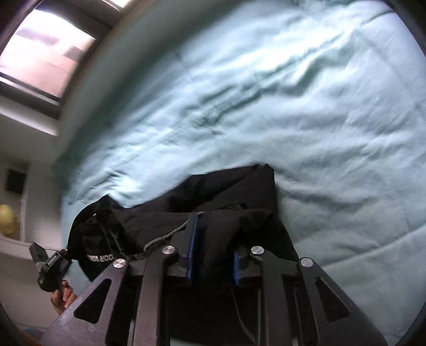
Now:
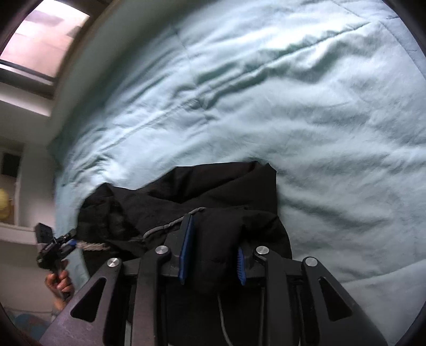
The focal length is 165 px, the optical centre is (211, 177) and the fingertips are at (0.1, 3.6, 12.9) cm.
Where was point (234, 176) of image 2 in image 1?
[240, 177]
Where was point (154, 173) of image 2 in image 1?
[169, 183]
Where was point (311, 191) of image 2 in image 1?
[305, 183]
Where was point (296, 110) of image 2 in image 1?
[287, 120]
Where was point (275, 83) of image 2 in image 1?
[269, 100]
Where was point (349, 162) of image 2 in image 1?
[333, 155]
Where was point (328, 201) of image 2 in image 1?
[320, 189]
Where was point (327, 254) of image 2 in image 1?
[326, 234]
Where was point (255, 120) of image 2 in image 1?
[255, 132]
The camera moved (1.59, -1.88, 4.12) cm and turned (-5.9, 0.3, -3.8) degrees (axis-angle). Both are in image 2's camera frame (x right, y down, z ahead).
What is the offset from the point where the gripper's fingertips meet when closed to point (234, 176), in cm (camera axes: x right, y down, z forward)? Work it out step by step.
In image 1: (240, 177)
Lens distortion: small
Without the rotation = (240, 177) rotated by (5.9, -0.3, 3.8) degrees = (240, 162)
Shift in y = 162 - 176 = -14 px
Pixels from centre = 162 - 177 = -15 px
Depth = (focal length * move down - pixels from centre * move ahead) / shift = (165 * (-1.88) - (-15) * 4.12) / (-14) = (-310.2 - (-61.8)) / (-14) = -248.4 / (-14) = 17.7 cm
Right of the camera = (x - centre x) * depth / focal length = (234 - 211) * 17.7 / 165 = 2.5 cm
Down from the camera = (y - centre y) * depth / focal length = (176 - 177) * 17.7 / 165 = -0.1 cm
From the fingertips = (right, down, depth) - fingertips = (2.5, -0.1, 17.7) - (0.1, 3.6, 12.9) = (2.4, -3.7, 4.8) cm
Between the fingers? no
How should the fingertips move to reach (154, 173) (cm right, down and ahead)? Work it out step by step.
In image 1: (169, 183)
Lens distortion: too large to triangulate
Depth: about 28.7 cm
Right of the camera: about -10.4 cm
Down from the camera: about -0.7 cm
From the fingertips = (right, down, depth) - fingertips = (-10.4, -0.7, 28.7) - (0.1, 3.6, 12.9) = (-10.5, -4.3, 15.8) cm
Between the fingers? no
